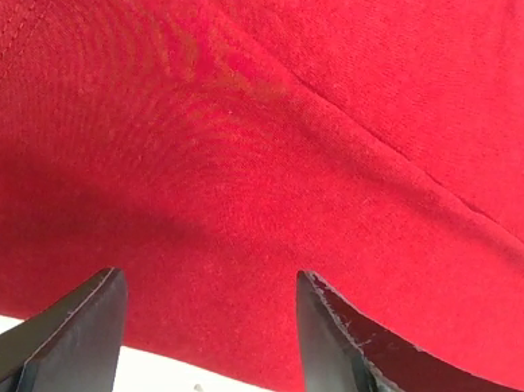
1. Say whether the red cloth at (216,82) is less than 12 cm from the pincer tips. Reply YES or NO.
YES.
